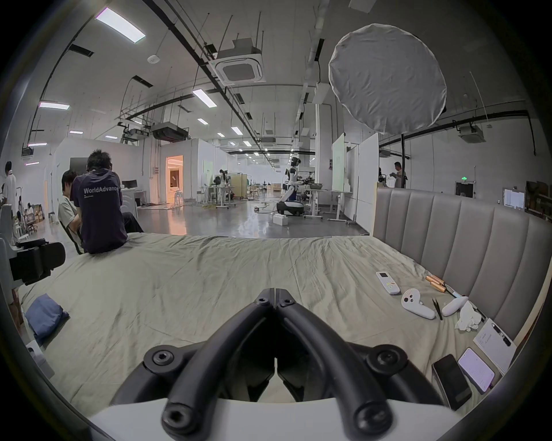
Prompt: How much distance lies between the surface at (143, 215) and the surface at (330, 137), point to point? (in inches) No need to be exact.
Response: About 275 inches.

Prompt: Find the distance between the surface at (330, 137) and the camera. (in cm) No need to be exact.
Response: About 518 centimeters.

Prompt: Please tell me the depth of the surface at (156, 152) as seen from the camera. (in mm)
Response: About 5686 millimeters.

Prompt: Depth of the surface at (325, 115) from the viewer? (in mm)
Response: About 5037 millimeters.

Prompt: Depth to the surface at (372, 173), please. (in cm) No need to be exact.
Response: About 239 centimeters.

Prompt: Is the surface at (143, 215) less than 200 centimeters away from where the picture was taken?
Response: No.

